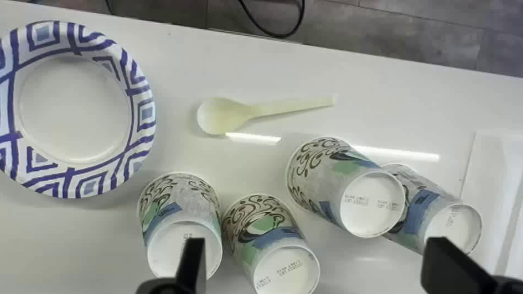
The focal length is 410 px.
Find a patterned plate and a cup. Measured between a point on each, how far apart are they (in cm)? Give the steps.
Patterned plate: pixel (49, 40), depth ≈ 34.0 cm
Cup: pixel (263, 238), depth ≈ 35.9 cm
Offset in the image plane ≈ 24.6 cm
Depth offset = 35.9 - 34.0 = 1.9 cm
Straight-line distance = √(offset in the image plane² + depth offset²) = √(24.6² + 1.9²) = 24.7 cm
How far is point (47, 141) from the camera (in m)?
0.386
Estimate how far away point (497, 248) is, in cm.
51.7
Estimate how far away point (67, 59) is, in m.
0.366
